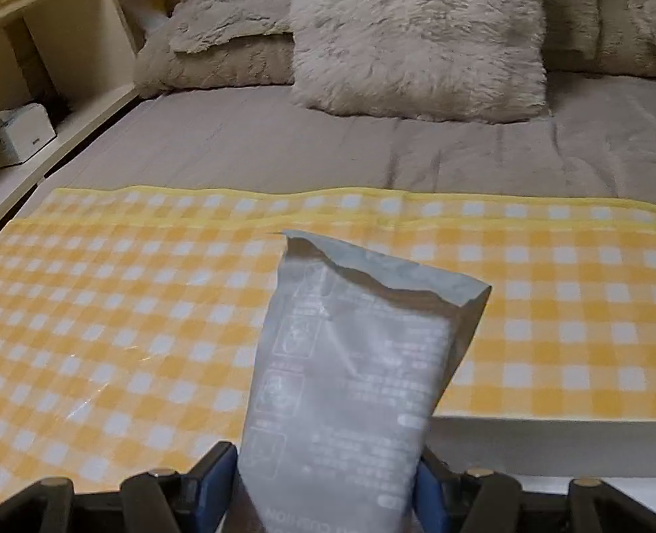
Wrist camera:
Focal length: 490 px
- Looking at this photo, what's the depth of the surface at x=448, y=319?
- 11.1 cm
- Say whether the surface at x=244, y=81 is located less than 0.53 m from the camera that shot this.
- no
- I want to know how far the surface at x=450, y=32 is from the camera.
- 53.6 cm
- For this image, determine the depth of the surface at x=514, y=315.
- 33.5 cm
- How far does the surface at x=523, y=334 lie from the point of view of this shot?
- 32.0 cm
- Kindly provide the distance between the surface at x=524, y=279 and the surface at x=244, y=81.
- 62.5 cm
